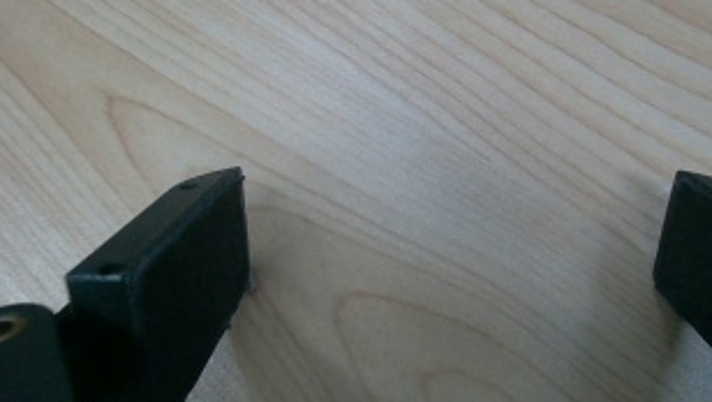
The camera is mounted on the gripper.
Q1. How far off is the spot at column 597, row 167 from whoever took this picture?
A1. approximately 106 millimeters

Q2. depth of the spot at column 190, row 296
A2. approximately 74 millimeters

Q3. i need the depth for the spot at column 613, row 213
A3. approximately 101 millimeters

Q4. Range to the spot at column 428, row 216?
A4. approximately 105 millimeters

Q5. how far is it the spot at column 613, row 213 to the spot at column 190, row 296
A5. approximately 83 millimeters

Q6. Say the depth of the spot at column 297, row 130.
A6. approximately 117 millimeters

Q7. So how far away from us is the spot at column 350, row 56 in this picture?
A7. approximately 124 millimeters

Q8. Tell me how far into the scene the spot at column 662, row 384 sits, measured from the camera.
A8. approximately 87 millimeters

